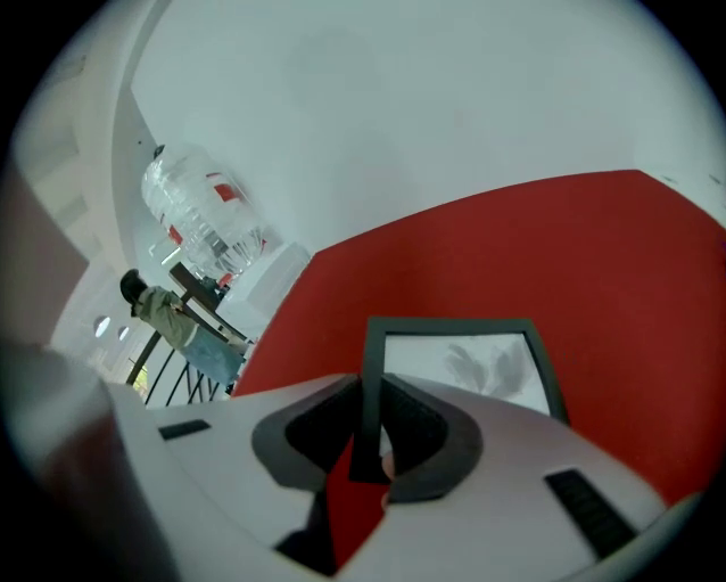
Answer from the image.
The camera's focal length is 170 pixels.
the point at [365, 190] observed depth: 425 mm
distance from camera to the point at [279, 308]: 441 mm
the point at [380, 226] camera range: 485 mm
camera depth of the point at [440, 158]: 327 mm
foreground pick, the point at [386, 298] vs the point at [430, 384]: The point at [430, 384]
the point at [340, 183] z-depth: 423 mm
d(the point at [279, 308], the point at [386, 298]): 320 mm
